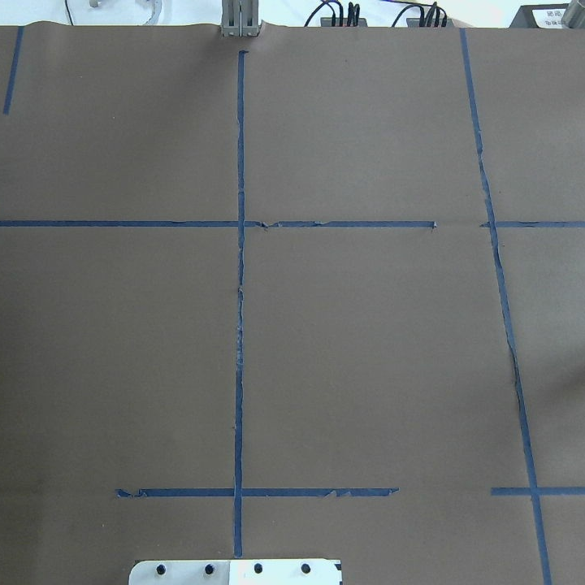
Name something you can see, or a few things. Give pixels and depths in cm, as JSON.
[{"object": "grey aluminium frame post", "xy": [239, 18], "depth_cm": 99.4}, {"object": "metal cup", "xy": [580, 14], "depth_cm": 107.6}]
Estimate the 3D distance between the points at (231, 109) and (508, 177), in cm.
47.5
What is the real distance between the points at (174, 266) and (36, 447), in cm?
32.1
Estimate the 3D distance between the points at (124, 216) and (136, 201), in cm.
3.2
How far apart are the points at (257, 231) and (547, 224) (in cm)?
45.6
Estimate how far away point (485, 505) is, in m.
0.755
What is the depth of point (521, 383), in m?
0.812
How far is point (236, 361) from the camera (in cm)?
81.9
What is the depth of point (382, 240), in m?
0.890
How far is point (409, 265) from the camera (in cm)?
87.4
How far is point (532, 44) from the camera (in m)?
1.026
